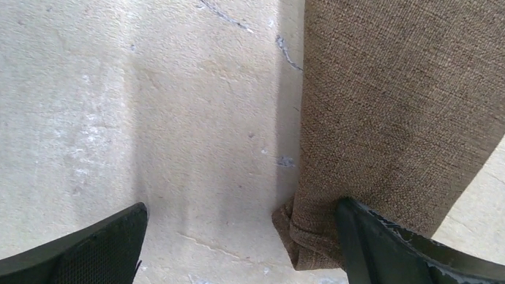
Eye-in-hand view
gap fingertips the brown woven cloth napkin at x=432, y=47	11.0 cm
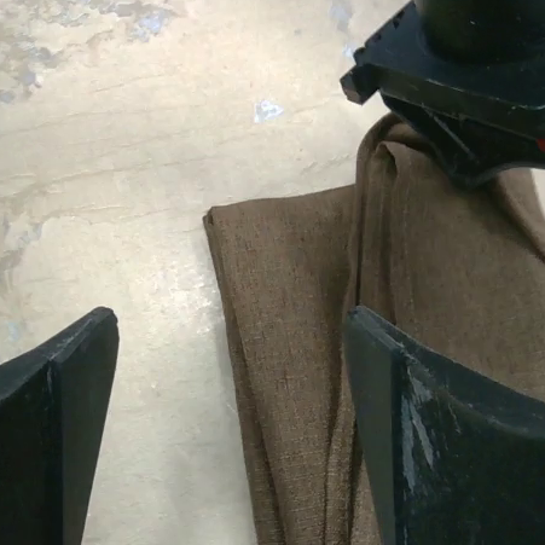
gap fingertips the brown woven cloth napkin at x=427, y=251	12.6 cm
